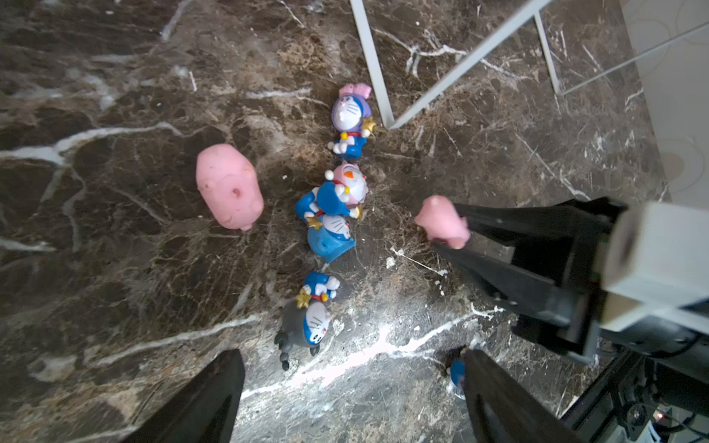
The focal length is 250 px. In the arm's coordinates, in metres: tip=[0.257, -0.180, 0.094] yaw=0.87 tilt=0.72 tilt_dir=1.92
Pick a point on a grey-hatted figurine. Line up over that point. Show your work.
Grey-hatted figurine: pixel (306, 322)
Where the gripper would land: (313, 325)
Gap right in the picture: about -0.005 m
Gap up in the picture: about 0.003 m
Picture right, in the arm's axes = (cos(yaw), sin(yaw)) = (cos(0.87), sin(0.87)) = (0.645, 0.764)
Picture up, in the arm's axes = (-sin(yaw), cos(yaw)) = (-0.764, 0.645)
Move = gap right * picture right + gap up * picture up = -0.005 * (0.645, 0.764) + 0.003 * (-0.764, 0.645) = (-0.006, -0.002) m
Goal = tip + move = (0.257, -0.180) + (-0.006, -0.002) = (0.251, -0.182) m
Length of the move = sqrt((-0.006)^2 + (-0.002)^2) = 0.006 m
Lined up to begin with (within 0.02 m)? 0.006 < 0.02, so yes
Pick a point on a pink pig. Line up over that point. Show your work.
Pink pig: pixel (227, 185)
Where the gripper would land: (313, 325)
Gap right in the picture: about -0.050 m
Gap up in the picture: about 0.075 m
Picture right, in the arm's axes = (cos(yaw), sin(yaw)) = (cos(0.87), sin(0.87)) = (0.645, 0.764)
Picture up, in the arm's axes = (-sin(yaw), cos(yaw)) = (-0.764, 0.645)
Move = gap right * picture right + gap up * picture up = -0.050 * (0.645, 0.764) + 0.075 * (-0.764, 0.645) = (-0.090, 0.010) m
Goal = tip + move = (0.257, -0.180) + (-0.090, 0.010) = (0.167, -0.170) m
Length of the move = sqrt((-0.090)^2 + 0.010^2) = 0.091 m
Lined up to begin with (within 0.02 m)? 0.091 >= 0.02, so no
